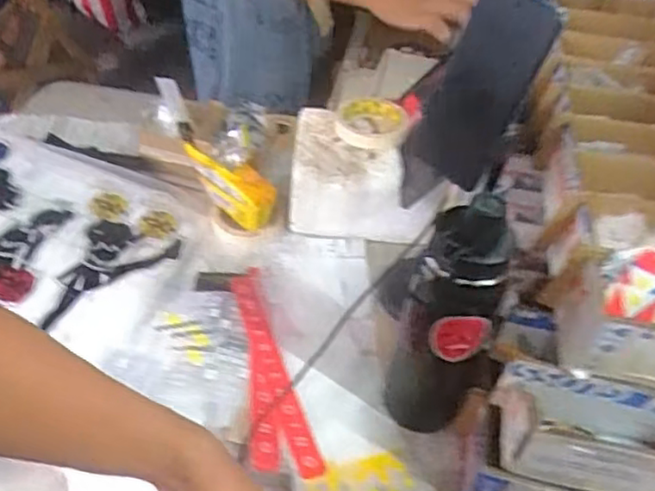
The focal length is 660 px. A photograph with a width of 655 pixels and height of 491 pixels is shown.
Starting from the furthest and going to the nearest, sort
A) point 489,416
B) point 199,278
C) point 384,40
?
1. point 384,40
2. point 199,278
3. point 489,416

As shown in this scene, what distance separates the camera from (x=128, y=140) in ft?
3.329

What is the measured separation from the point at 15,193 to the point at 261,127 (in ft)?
1.181

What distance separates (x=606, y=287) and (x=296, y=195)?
429 mm

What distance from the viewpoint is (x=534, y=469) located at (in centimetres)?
56.1

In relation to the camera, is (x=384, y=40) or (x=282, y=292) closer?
(x=282, y=292)

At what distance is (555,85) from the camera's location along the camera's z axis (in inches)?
30.07

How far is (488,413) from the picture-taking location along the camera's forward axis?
635mm

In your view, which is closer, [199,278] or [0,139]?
[199,278]

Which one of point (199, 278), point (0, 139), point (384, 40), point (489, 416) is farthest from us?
point (384, 40)

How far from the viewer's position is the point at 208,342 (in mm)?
742

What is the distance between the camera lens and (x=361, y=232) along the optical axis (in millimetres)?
892

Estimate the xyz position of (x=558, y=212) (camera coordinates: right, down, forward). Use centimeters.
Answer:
(21.6, -3.1, 63.0)

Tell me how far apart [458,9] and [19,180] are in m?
0.610

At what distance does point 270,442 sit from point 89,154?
53.7 centimetres

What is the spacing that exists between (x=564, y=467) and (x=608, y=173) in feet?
0.990

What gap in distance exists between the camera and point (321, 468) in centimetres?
64.3

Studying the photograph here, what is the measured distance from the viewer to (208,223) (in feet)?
2.927

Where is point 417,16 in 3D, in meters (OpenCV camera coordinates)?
(0.105, -0.269, 0.784)

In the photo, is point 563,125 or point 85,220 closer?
point 563,125

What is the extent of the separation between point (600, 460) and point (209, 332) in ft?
1.373

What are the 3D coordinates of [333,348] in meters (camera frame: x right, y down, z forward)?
(0.007, 0.115, 0.742)

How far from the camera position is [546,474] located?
1.849ft
